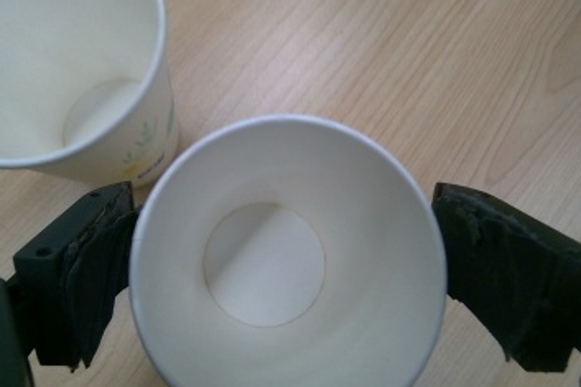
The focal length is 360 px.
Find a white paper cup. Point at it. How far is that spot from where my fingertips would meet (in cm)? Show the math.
Where the fingertips would meet: pixel (277, 216), depth ≈ 11.2 cm
White paper cup: pixel (287, 285), depth ≈ 15.5 cm
Ahead = object depth - fingertip depth = 15.5 - 11.2 = 4.3 cm
Right of the fingertips ≈ 0.8 cm
Down from the fingertips ≈ 3.3 cm
Total distance = sqrt(ahead^2 + right^2 + down^2) = sqrt(4.3^2 + 0.8^2 + 3.3^2) = 5.5 cm
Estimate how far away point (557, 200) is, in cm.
16.2
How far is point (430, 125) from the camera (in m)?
0.169
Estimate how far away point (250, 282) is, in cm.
15.5
